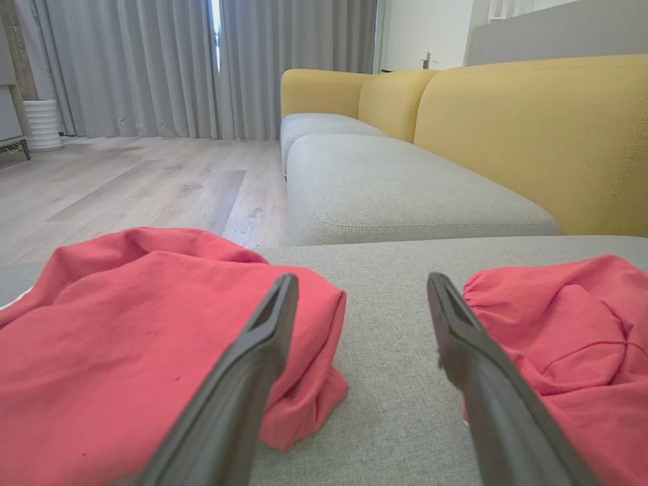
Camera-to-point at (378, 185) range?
71.4 centimetres, roughly.
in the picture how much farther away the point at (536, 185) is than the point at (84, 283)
Close to 57.0 centimetres.
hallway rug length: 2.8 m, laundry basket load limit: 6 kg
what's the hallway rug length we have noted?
2.8 m
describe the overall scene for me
A gripper's two dark grey fingers reach over a grey upholstered surface, with crumpled red fabric on the left and right. Behind it is a sofa with grey seats and a yellow back. Further off there's a pale wood-look floor and closed grey curtains.
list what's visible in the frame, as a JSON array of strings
["gripper fingers", "red fabric", "sofa", "curtains", "wood-look floor", "white ribbed container"]
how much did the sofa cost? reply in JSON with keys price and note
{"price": null, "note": "can't tell the price from a photo"}
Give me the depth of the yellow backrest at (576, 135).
About 67.0 centimetres from the camera.
